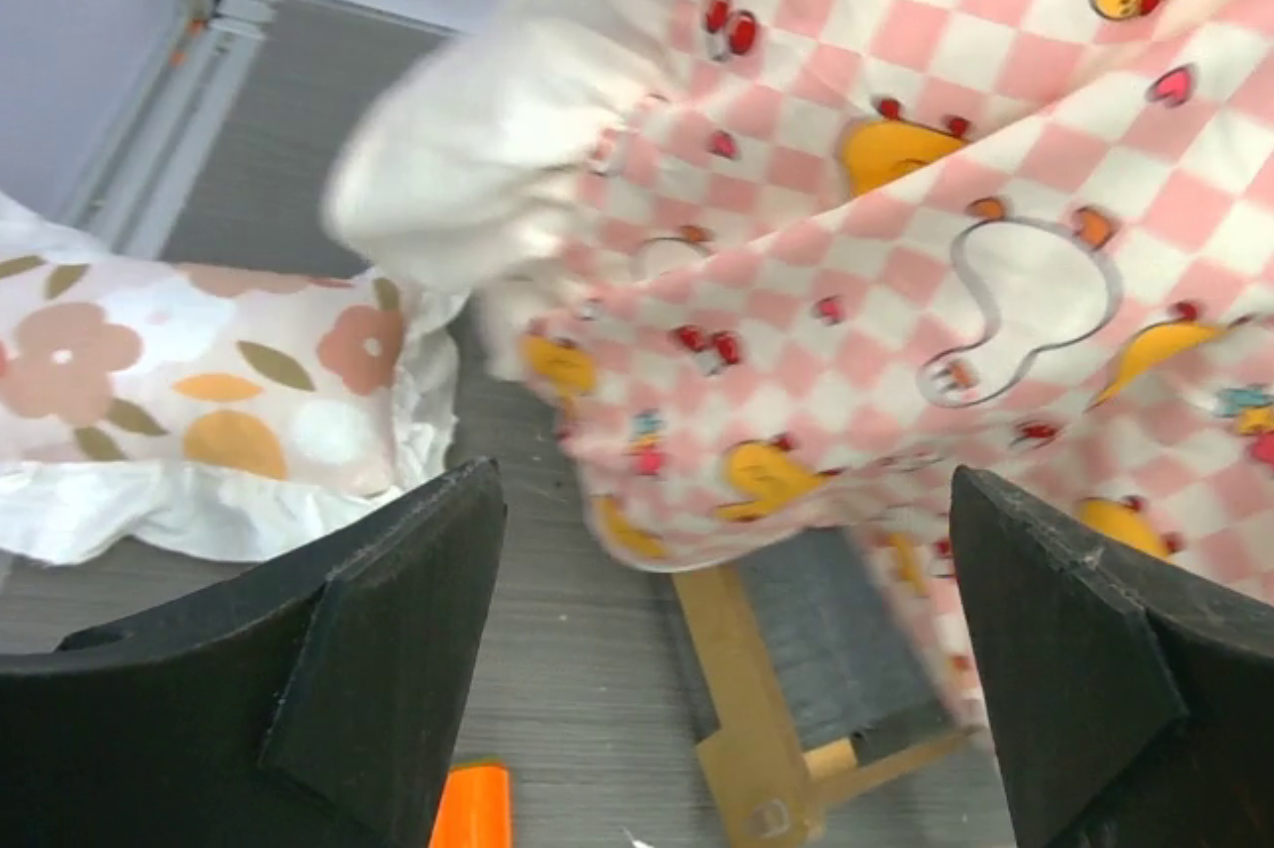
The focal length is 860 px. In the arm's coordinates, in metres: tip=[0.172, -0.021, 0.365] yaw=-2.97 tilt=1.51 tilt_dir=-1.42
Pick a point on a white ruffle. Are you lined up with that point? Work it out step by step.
White ruffle: at (48, 512)
Spot straight below the gripper: (510, 807)
Error right in the image ≈ -0.232 m
Error up in the image ≈ 0.111 m
Image right, in the arm's axes = (cos(yaw), sin(yaw)) = (cos(-2.97), sin(-2.97)) = (-0.985, -0.171)
Image up, in the arm's axes = (-sin(yaw), cos(yaw)) = (0.171, -0.985)
Move = error right * image right + error up * image up = -0.232 * (-0.985, -0.171) + 0.111 * (0.171, -0.985) = (0.248, -0.070) m
Target = tip + move = (0.172, -0.021) + (0.248, -0.070) = (0.420, -0.091) m
Distance to move = sqrt(0.248^2 + (-0.070)^2) = 0.258 m
Lined up (within 0.02 m)? 0.258 >= 0.02, so no
